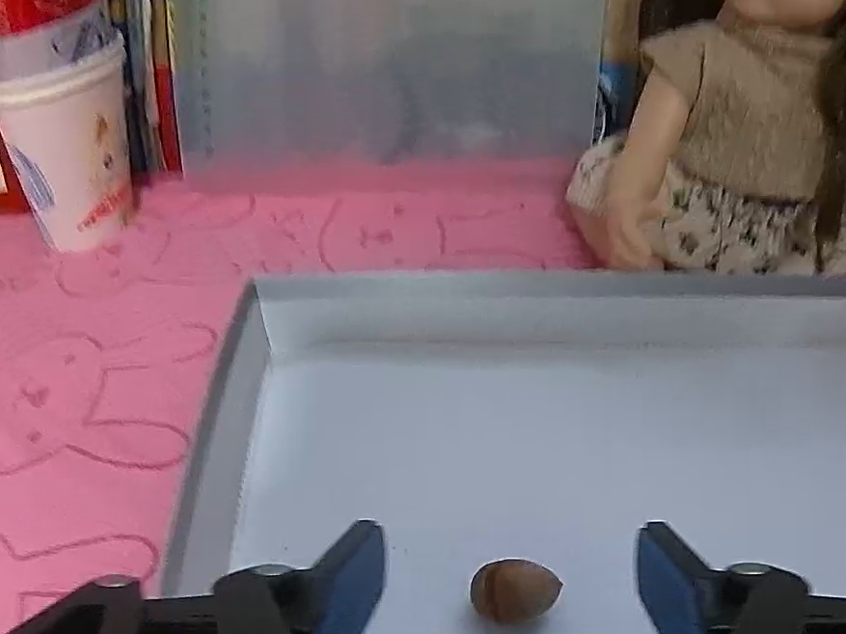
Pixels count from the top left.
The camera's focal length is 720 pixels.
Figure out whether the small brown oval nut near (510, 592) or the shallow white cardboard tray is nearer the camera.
small brown oval nut
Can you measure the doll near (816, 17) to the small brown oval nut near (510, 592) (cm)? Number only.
26.0
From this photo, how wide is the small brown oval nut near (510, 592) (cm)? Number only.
2.4
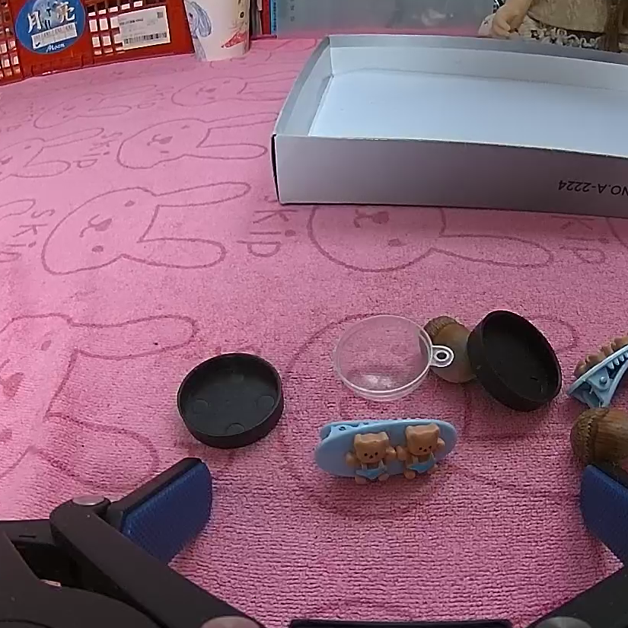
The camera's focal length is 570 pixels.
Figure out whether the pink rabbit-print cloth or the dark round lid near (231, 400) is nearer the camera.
dark round lid
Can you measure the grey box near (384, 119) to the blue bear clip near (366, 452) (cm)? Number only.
26.3
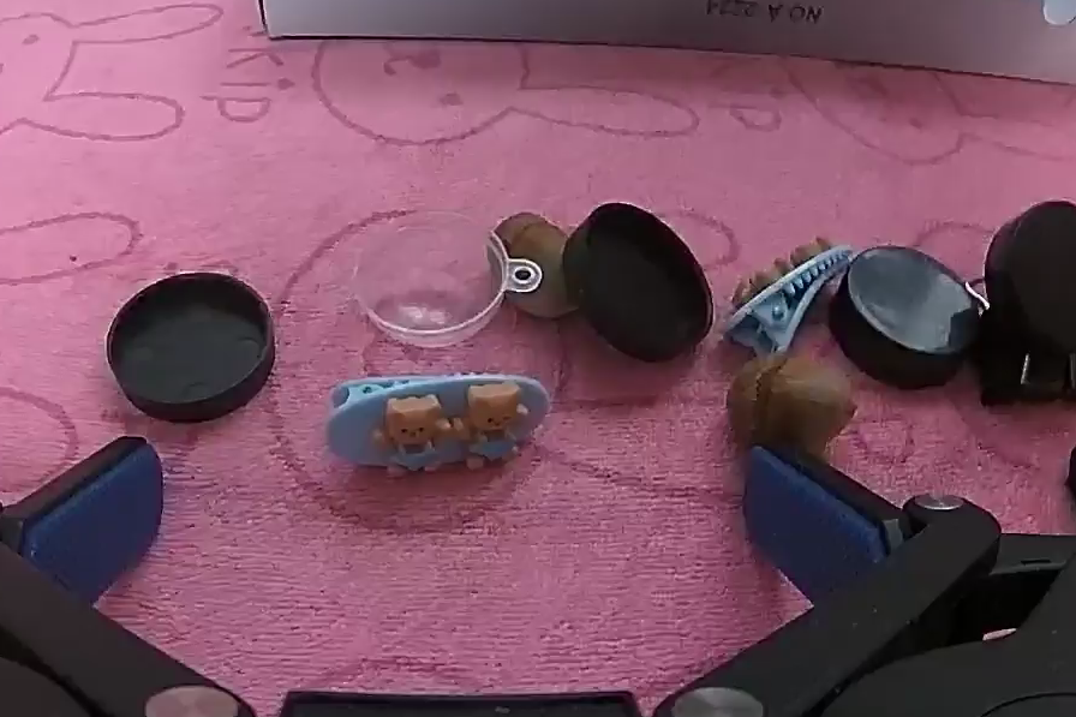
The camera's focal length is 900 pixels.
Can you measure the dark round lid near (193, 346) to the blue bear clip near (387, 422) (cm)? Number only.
4.7
